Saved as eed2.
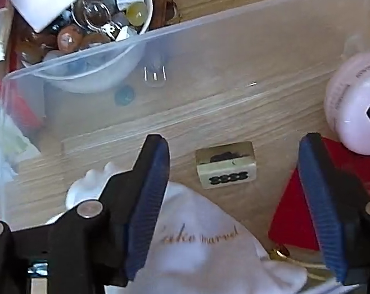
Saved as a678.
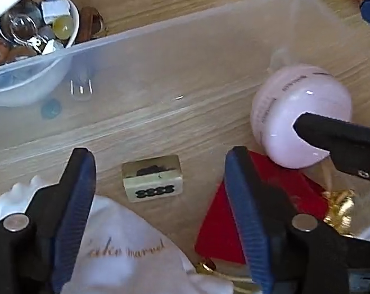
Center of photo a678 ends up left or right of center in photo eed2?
right
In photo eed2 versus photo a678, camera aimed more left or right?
left
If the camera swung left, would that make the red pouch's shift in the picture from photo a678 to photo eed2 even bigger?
yes
